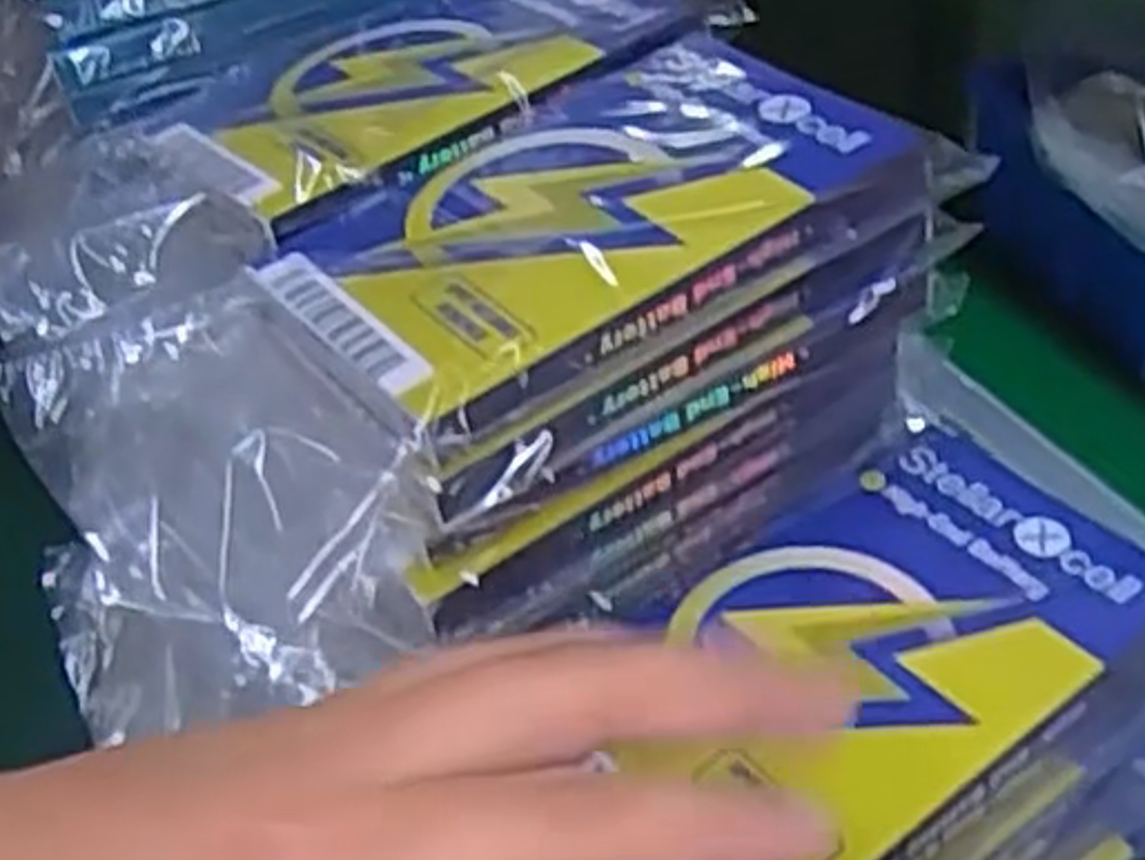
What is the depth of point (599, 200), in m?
0.31
